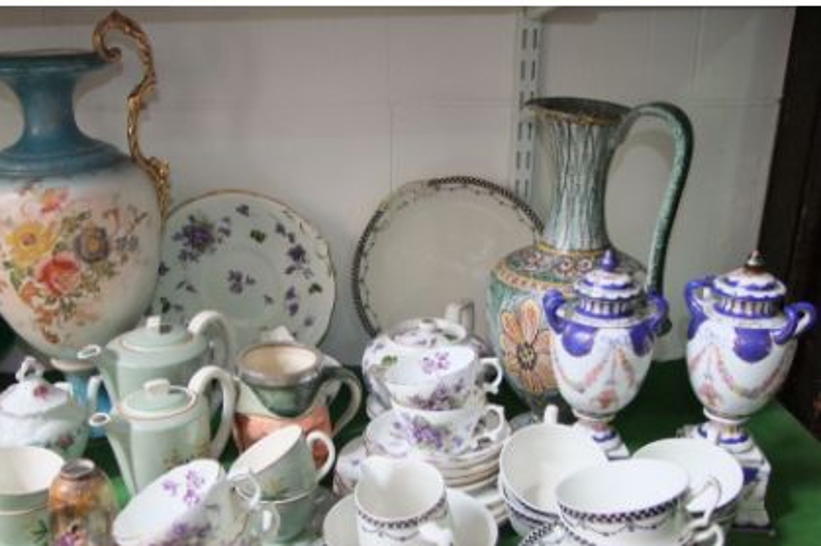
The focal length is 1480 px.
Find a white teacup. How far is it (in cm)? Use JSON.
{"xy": [633, 503], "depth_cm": 101.7}
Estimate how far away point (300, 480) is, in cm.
109.0
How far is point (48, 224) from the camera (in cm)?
116.5
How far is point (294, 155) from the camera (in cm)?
135.2
